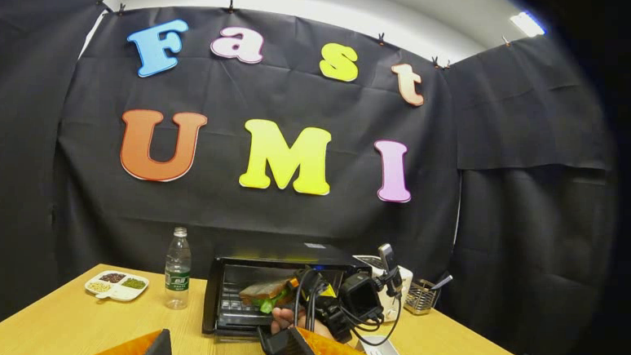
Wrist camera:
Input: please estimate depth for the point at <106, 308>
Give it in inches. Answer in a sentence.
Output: The point at <106, 308> appears at a camera distance of 13.9 inches.
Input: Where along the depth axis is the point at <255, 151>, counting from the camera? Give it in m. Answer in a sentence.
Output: In this image, the depth of the point at <255, 151> is roughly 0.931 metres.
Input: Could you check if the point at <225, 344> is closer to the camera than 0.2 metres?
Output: No
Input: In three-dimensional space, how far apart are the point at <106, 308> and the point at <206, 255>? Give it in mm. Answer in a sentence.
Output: The point at <106, 308> and the point at <206, 255> sit about 448 millimetres from each other.
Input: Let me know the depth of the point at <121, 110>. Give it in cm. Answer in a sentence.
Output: The point at <121, 110> lies at roughly 73.6 centimetres from the camera.
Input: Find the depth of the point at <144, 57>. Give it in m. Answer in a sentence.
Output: The point at <144, 57> lies at roughly 0.791 metres from the camera.
